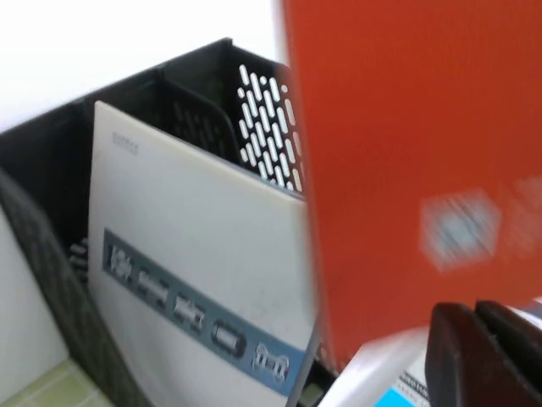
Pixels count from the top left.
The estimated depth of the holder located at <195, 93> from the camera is forty-five centimetres.
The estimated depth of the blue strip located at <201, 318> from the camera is thirty-seven centimetres.
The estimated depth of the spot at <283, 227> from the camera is thirty centimetres.
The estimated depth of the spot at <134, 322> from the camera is forty-three centimetres.
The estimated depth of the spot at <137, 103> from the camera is forty-six centimetres.
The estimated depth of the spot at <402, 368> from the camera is thirty-six centimetres.
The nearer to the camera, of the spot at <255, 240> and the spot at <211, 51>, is the spot at <255, 240>.
